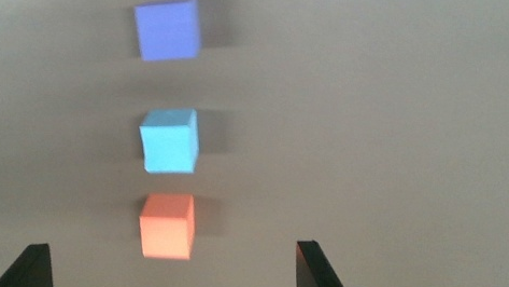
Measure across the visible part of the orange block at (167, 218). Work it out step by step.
True size ≈ 8.2 cm
Endpoints: (166, 258), (168, 195)
Apparent size = √((168 − 166)² + (258 − 195)²) = 63 px
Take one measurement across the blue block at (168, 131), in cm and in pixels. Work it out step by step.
True size ≈ 8.1 cm
Endpoints: (168, 109), (170, 171)
Apparent size = √((170 − 168)² + (171 − 109)²) = 62 px
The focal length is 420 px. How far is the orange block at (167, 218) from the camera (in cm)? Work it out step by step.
Depth = focal length × true size ÷ apparent size = 420 × 8.2 ÷ 63 = 54.7 cm
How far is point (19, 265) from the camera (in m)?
0.13
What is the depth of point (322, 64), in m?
0.50
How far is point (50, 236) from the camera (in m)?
0.63
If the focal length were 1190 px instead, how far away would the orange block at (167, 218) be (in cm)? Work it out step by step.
Depth = focal length × true size ÷ apparent size = 1190 × 8.2 ÷ 63 = 154.9 cm
